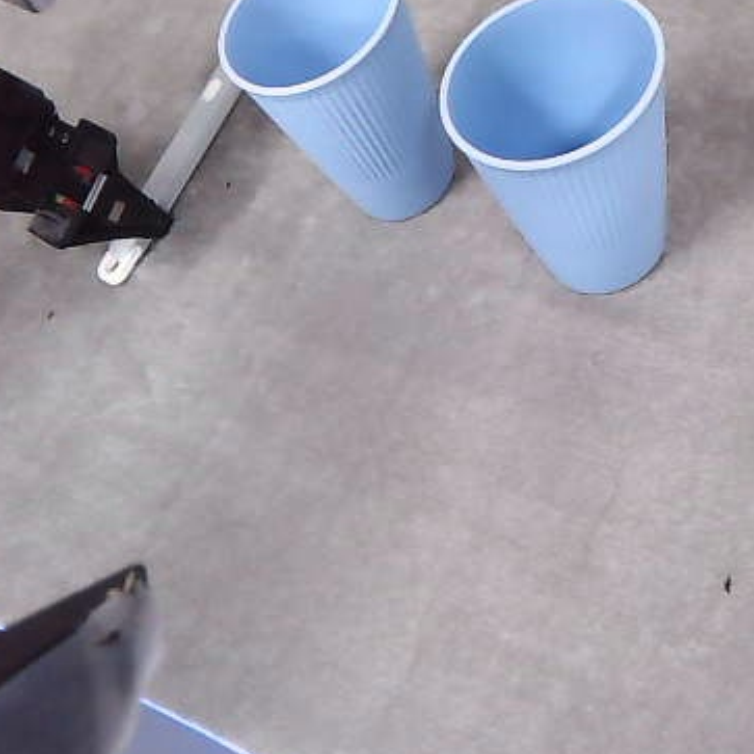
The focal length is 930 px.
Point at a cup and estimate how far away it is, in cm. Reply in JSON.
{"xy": [316, 40], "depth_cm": 43.7}
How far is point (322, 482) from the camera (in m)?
0.426
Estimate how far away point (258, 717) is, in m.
0.389
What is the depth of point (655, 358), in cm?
39.9
